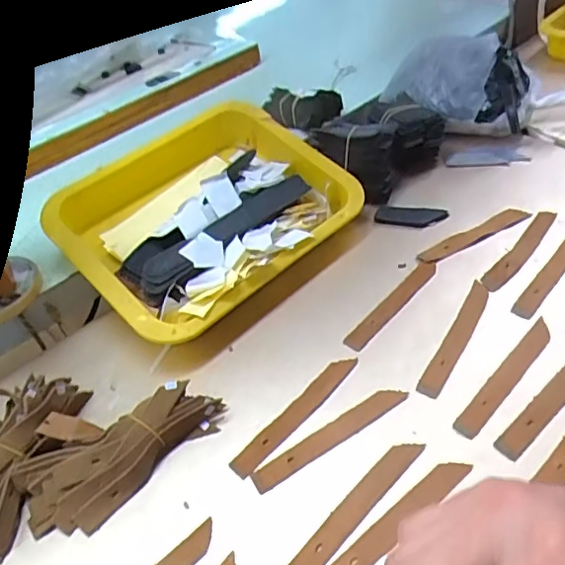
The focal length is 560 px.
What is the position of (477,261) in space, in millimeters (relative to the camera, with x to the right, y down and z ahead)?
(175, -19, 499)

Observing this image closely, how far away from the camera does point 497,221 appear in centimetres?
52.7

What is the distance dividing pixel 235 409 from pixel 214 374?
0.034 m

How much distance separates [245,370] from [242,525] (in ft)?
0.412

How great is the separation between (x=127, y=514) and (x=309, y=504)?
121 mm

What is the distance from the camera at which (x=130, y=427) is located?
38.3 centimetres

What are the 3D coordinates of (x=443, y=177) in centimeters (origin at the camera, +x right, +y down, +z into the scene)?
(17.4, -11.4, 60.0)

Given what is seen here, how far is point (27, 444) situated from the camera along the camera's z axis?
391 mm

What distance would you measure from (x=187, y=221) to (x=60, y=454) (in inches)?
9.18

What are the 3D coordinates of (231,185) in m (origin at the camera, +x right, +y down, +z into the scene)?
(-0.050, -0.096, 0.546)

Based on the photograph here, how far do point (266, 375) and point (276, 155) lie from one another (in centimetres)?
24.6

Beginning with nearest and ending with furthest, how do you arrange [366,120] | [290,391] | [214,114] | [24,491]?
[24,491]
[290,391]
[214,114]
[366,120]

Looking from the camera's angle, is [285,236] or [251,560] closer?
[251,560]

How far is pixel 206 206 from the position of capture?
20.85 inches

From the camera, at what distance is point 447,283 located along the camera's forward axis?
0.475m

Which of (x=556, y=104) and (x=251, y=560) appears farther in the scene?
(x=556, y=104)

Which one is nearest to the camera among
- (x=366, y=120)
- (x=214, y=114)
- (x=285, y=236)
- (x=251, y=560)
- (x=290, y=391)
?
(x=251, y=560)

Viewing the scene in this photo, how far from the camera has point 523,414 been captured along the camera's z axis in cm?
38.5

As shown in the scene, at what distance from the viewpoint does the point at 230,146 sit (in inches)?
23.73

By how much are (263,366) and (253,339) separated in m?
0.026

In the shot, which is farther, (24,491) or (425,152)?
(425,152)

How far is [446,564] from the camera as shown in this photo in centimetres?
17.6

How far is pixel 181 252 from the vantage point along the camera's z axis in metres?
0.493
